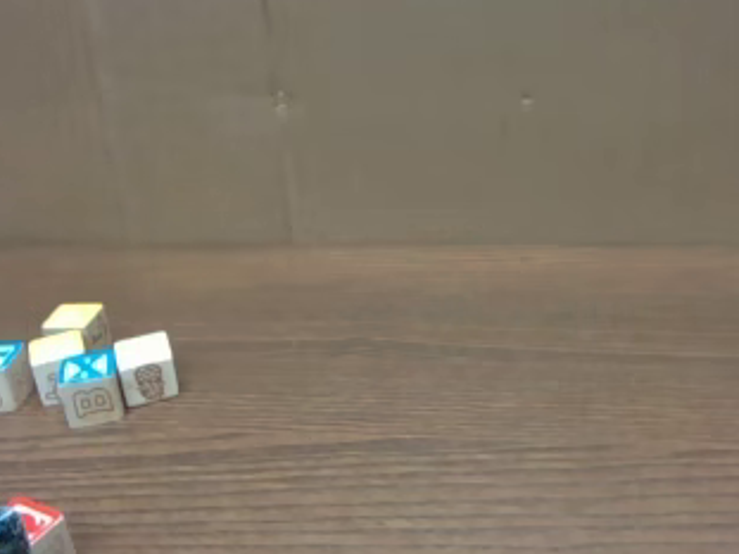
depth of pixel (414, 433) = 41.3 centimetres
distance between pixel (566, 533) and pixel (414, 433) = 10.1 centimetres
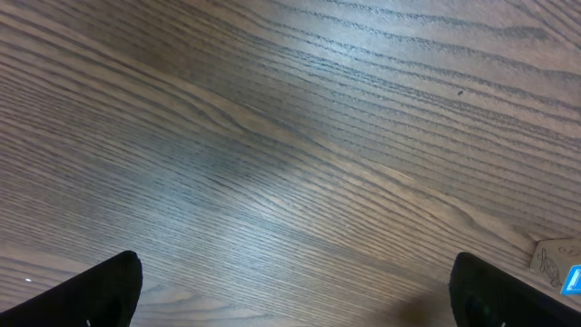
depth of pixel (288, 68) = 17.7 centimetres
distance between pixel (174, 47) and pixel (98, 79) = 4.9 centimetres
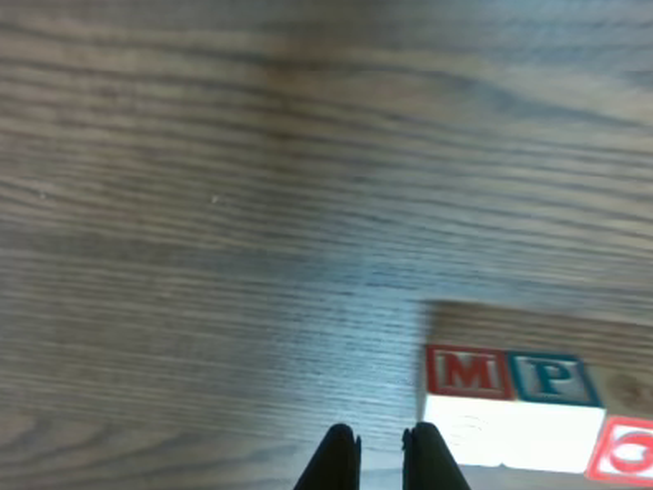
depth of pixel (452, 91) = 16.5 centimetres
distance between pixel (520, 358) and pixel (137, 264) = 14.7 centimetres
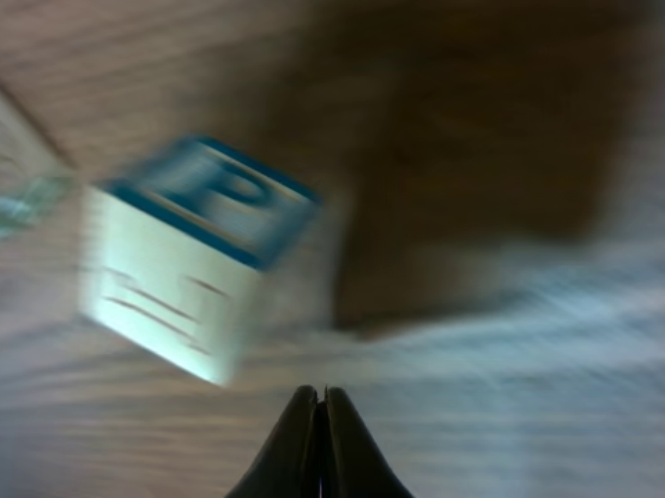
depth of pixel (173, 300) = 7.3 centimetres
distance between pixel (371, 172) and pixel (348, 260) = 2.1 centimetres
